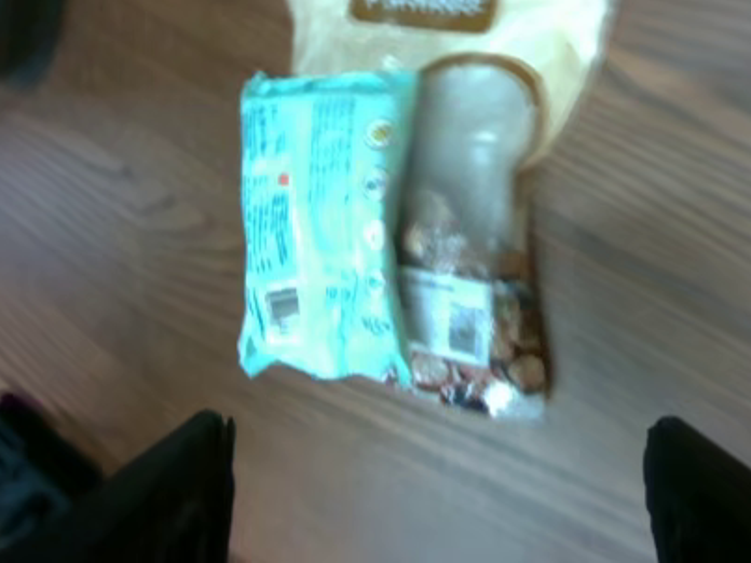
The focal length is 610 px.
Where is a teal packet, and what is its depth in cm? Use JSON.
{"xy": [325, 125], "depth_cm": 23.7}
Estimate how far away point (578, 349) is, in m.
0.265
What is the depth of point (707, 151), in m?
0.236
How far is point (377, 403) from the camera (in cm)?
31.0
